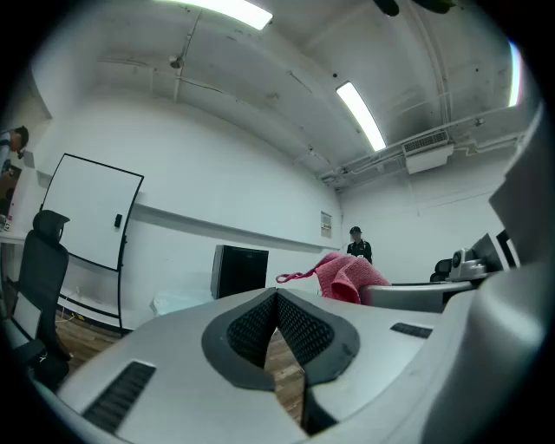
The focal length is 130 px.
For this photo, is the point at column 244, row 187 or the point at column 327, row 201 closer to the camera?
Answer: the point at column 244, row 187
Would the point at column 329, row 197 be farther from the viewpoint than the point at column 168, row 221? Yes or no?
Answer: yes
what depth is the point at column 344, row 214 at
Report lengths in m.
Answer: 3.13 meters
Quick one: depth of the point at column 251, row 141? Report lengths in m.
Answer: 1.84 meters
